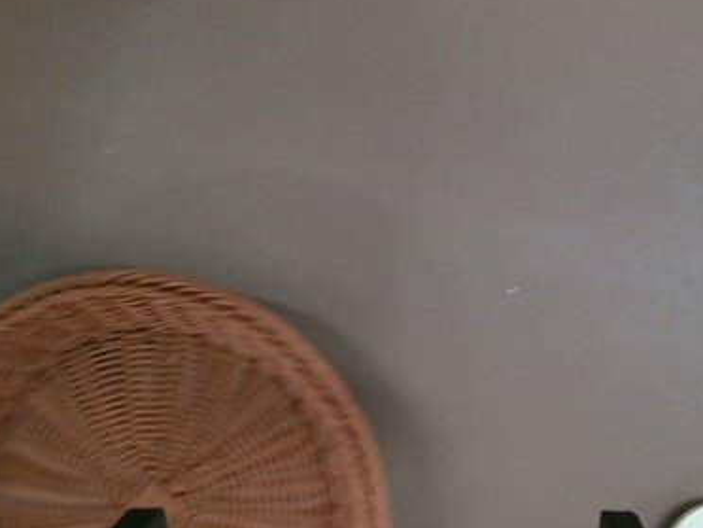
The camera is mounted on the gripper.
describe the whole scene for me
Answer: A round brown woven basket sits at the lower left on a plain gray surface, cut off by the frame. Dark gripper tips show along the bottom edge, and a bit of a white, dark-rimmed round object peeks in at the bottom right. The rest of the surface is mostly bare apart from a tiny white speck.
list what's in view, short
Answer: Round wicker basket, gray surface, part of a white round object, dark gripper tips
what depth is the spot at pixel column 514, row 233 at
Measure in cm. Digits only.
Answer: 44.6
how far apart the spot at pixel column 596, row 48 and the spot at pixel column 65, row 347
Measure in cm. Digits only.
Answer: 37.1
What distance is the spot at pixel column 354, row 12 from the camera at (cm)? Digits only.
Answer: 45.9
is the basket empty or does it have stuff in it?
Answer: The part of the basket in view looks empty.
